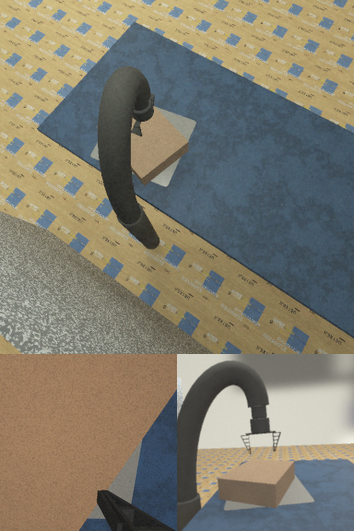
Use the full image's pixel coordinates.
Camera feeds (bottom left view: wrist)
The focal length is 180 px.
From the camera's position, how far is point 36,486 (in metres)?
0.160

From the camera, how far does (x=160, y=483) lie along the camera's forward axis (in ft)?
0.957

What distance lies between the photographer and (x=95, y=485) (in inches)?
6.90

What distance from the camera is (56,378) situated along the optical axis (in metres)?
0.139

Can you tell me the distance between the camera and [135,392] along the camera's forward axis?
161 mm

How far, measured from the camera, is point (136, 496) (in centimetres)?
28.8

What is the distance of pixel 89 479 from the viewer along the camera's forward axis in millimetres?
172

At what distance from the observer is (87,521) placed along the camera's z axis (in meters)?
0.279

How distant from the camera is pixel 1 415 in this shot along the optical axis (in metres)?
0.134
